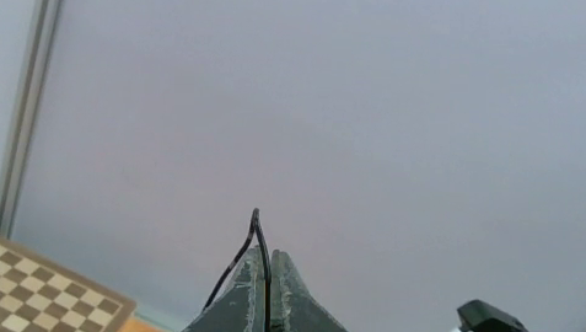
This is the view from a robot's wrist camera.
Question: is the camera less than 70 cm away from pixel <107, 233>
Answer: no

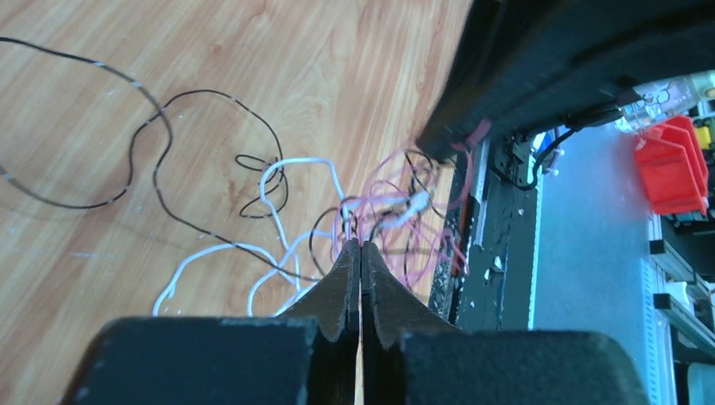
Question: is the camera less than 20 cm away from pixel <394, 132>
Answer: no

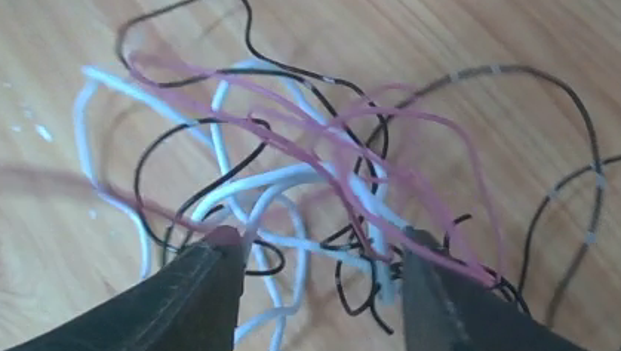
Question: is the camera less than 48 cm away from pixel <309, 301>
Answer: yes

